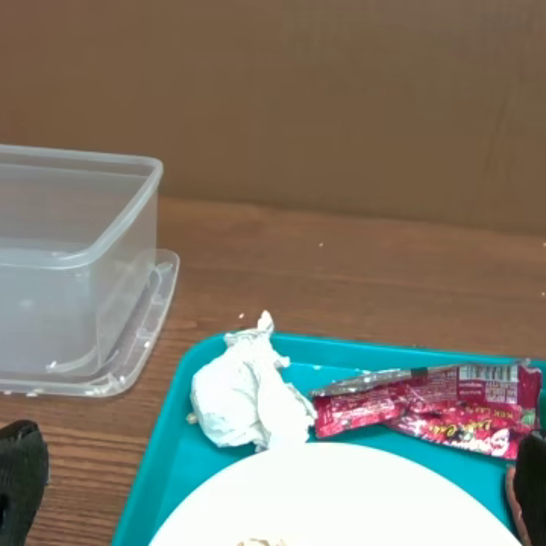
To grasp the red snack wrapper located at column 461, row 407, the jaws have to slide right.
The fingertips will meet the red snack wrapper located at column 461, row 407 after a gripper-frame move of 11.1 cm right, 13.6 cm down and 16.7 cm forward.
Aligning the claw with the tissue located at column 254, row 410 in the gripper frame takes 1.6 cm left and 12.4 cm down.
